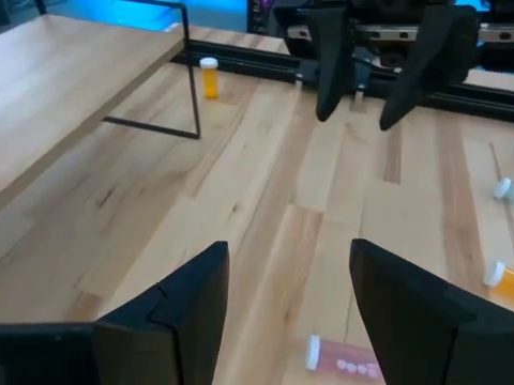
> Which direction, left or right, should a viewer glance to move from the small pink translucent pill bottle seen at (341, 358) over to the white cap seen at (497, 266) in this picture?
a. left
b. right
b
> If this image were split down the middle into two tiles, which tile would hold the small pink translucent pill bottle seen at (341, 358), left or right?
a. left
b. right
b
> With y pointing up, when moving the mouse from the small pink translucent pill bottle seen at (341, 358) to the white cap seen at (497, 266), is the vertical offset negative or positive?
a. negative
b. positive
b
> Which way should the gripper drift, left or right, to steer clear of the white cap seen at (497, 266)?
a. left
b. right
a
